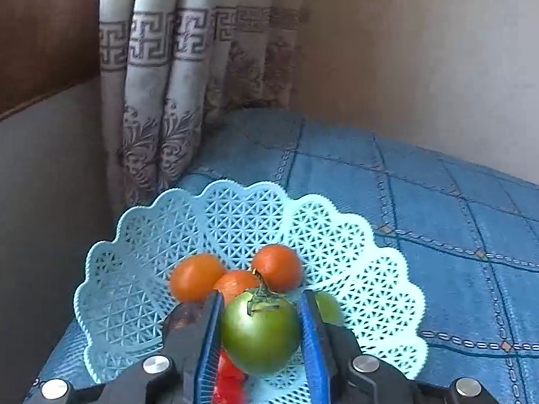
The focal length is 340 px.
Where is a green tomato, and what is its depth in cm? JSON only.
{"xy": [260, 331], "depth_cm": 10.5}
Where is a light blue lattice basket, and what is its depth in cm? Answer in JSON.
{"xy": [122, 301], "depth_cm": 20.7}
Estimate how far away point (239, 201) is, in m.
0.283
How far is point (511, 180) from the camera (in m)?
0.529
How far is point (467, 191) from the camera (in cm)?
45.2
